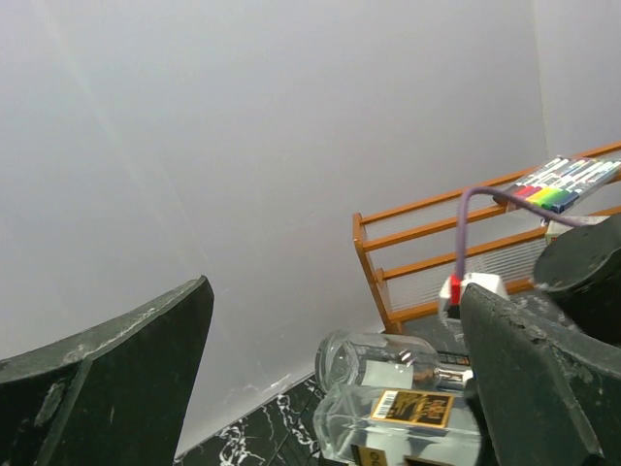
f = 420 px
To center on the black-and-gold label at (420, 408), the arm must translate right.
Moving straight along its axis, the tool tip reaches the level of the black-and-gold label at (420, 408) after 4.5 cm.
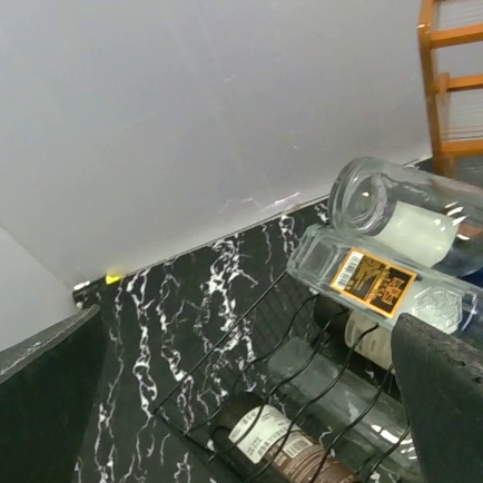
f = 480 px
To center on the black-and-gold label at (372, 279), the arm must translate right.
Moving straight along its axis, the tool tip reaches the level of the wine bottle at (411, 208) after 28.6 cm.
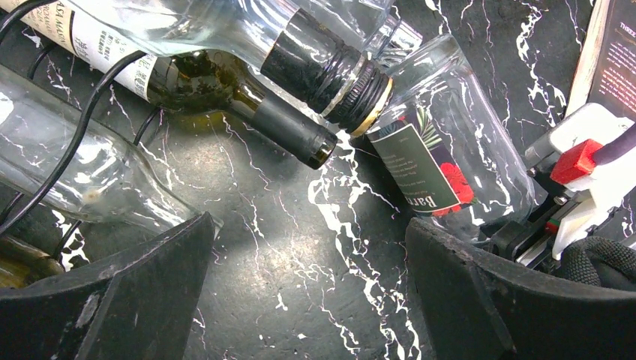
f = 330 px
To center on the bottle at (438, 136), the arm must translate right.
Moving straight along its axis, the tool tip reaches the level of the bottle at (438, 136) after 8.4 cm.
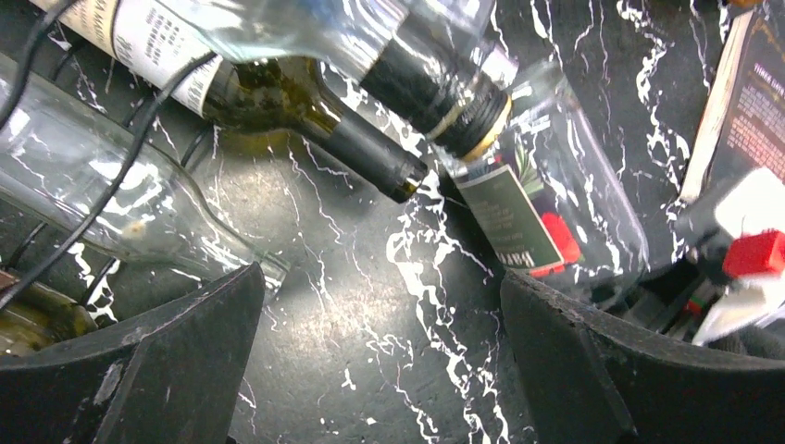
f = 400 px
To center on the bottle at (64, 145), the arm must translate left.
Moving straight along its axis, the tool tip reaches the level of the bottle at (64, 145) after 5.5 cm.
